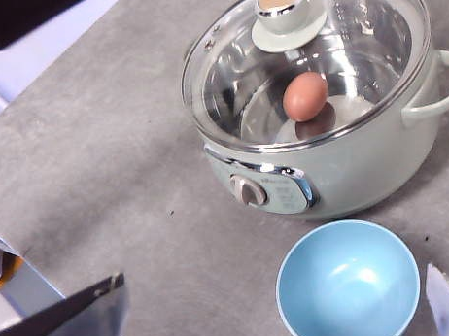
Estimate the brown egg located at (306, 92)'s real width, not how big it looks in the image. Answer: I'd put it at 0.052 metres.
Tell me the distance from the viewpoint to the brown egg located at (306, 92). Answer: Depth: 0.451 metres.
